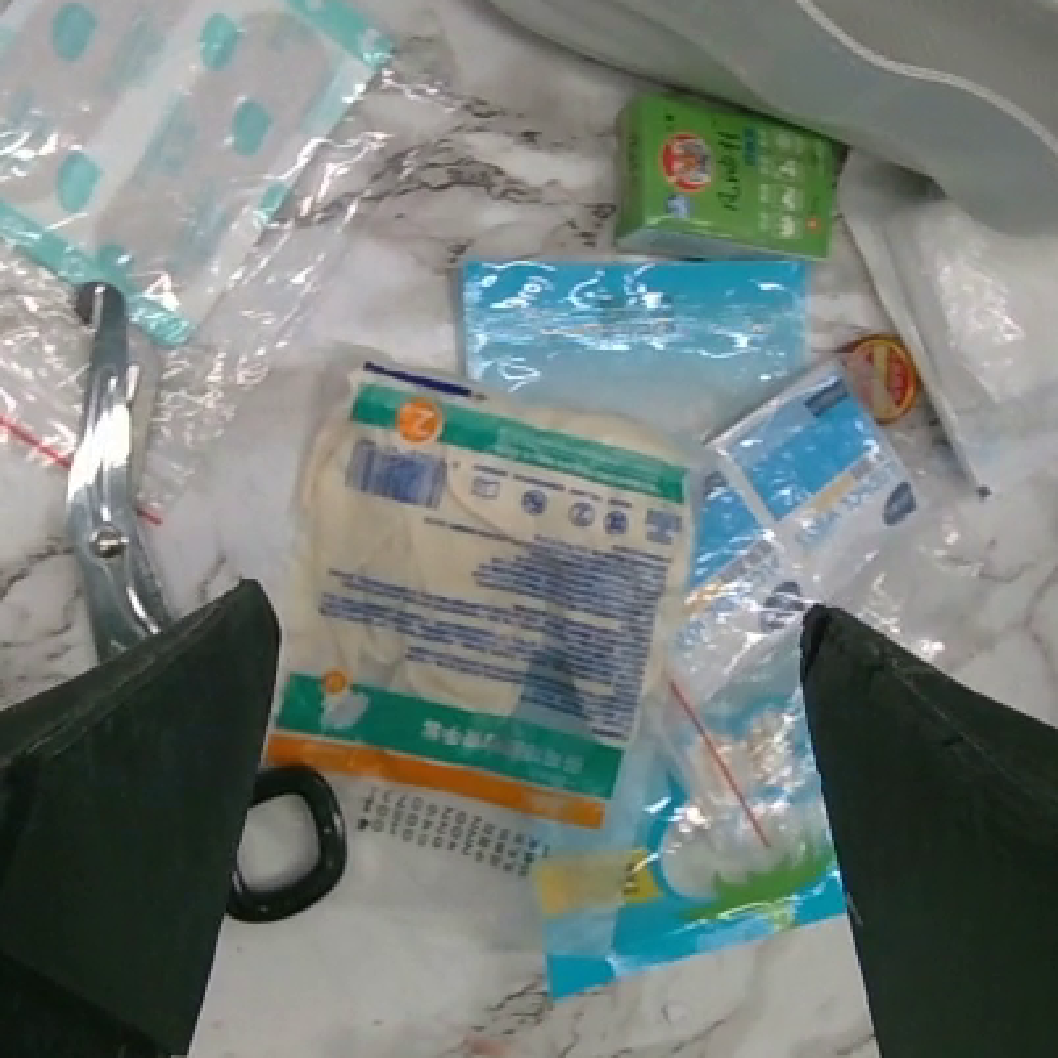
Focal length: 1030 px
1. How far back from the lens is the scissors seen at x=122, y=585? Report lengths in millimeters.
221 mm
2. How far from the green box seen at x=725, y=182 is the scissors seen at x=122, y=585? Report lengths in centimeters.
17.2 cm
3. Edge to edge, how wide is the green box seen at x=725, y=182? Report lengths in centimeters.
3.8 cm
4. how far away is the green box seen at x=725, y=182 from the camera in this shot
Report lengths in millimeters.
261 mm
